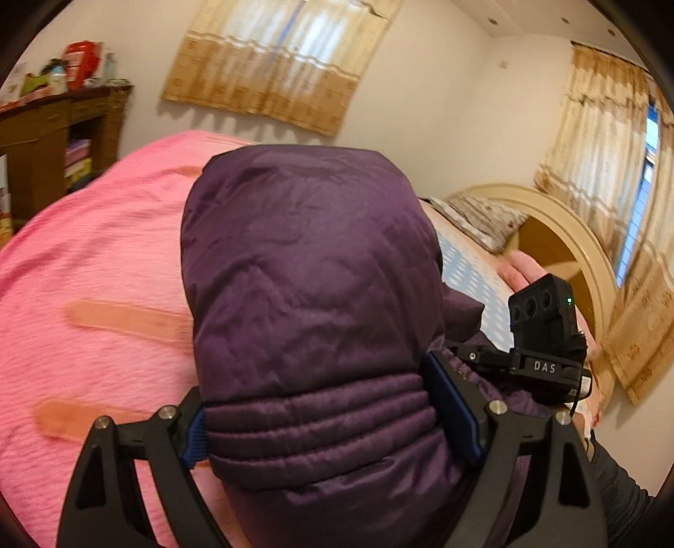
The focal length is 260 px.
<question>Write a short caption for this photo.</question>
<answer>A gripper holding a purple padded garment in a bedroom</answer>
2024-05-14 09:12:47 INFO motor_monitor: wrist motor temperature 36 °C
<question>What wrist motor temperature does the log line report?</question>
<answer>36 °C</answer>
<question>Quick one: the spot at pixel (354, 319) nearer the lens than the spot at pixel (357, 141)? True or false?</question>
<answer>true</answer>
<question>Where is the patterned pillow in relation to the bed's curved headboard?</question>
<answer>The patterned pillow is next to the headboard, on the bed.</answer>
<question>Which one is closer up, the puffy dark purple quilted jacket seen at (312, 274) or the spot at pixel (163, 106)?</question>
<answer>the puffy dark purple quilted jacket seen at (312, 274)</answer>
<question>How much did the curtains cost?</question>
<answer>The photo can't tell us that.</answer>
